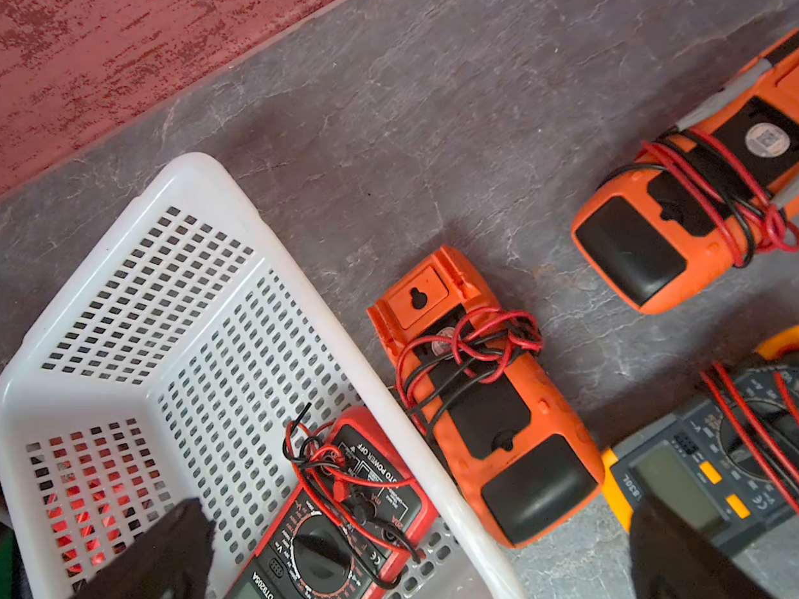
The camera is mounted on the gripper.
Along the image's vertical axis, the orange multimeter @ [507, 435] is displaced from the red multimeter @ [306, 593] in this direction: up.
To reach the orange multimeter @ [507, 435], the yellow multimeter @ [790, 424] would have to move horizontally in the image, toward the left.
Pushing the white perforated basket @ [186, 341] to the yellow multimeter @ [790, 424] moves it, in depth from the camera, closer
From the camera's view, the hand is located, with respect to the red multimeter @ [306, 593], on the right.
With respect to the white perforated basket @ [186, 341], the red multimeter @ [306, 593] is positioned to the right in the frame.
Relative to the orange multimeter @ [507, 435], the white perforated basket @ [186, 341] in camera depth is farther.
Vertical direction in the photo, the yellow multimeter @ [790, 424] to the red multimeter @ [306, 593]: down.
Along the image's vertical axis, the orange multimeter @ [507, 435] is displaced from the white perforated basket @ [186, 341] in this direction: down.
